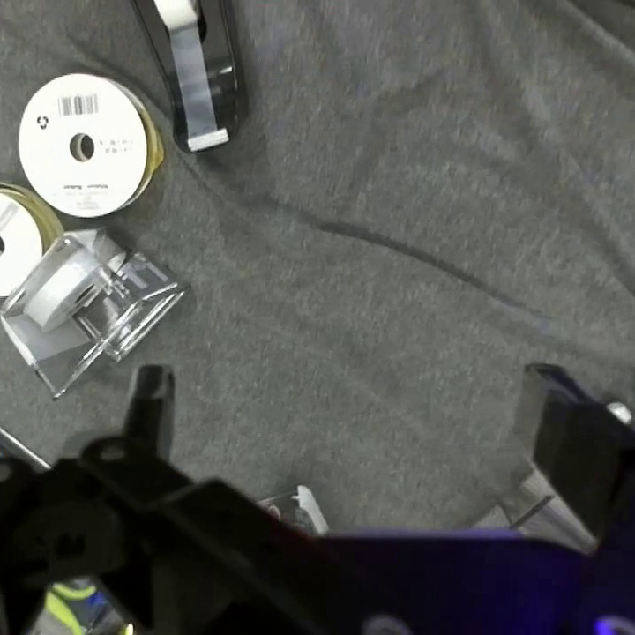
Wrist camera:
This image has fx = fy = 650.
To fit around the pale tape roll at pixel column 92, row 148, the fingers should spread 0.105 m.
